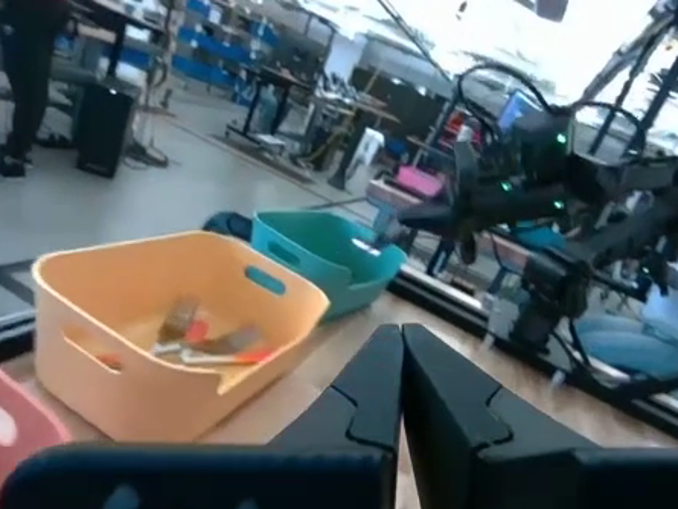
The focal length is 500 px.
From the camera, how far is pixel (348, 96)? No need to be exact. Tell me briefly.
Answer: Somewhere near 4.7 m.
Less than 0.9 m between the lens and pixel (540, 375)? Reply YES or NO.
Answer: YES
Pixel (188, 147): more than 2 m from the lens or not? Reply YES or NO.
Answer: YES
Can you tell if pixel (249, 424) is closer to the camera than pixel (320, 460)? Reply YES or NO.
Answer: NO
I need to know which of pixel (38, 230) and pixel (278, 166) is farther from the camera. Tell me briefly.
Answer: Pixel (278, 166), by depth.
